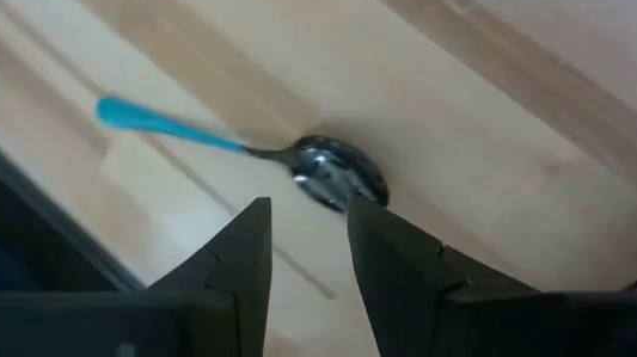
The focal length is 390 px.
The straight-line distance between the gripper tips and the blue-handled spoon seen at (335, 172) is 8.0 centimetres.
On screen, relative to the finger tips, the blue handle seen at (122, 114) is higher.
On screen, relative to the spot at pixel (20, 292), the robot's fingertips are higher.
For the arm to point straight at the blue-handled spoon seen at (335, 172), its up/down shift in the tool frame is 2.3 centimetres down.
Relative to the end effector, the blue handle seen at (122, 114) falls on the left.
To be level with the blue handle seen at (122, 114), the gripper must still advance 13.0 centimetres.
